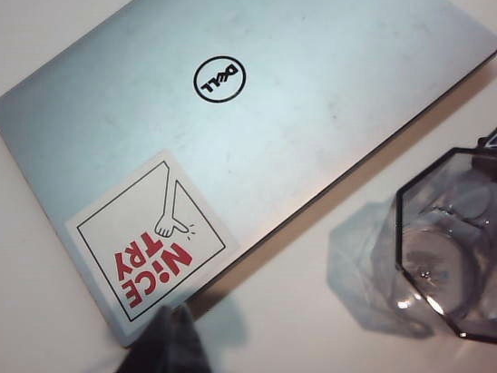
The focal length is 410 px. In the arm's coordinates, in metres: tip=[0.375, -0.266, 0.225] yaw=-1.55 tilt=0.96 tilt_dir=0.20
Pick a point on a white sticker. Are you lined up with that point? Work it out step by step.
White sticker: pixel (154, 245)
Spot straight below the gripper: (266, 338)
Gap right in the image ≈ -0.071 m
Gap up in the image ≈ 0.054 m
Image right, in the arm's axes = (cos(yaw), sin(yaw)) = (cos(-1.55), sin(-1.55)) = (0.021, -1.000)
Image up, in the arm's axes = (-sin(yaw), cos(yaw)) = (1.000, 0.021)
Move = gap right × image right + gap up × image up = -0.071 × (0.021, -1.000) + 0.054 × (1.000, 0.021) = (0.053, 0.072) m
Target = tip + move = (0.375, -0.266) + (0.053, 0.072) = (0.428, -0.194) m
Length of the move = √(0.053² + 0.072²) = 0.089 m
Lined up (within 0.02 m)? 0.089 ≥ 0.02, so no
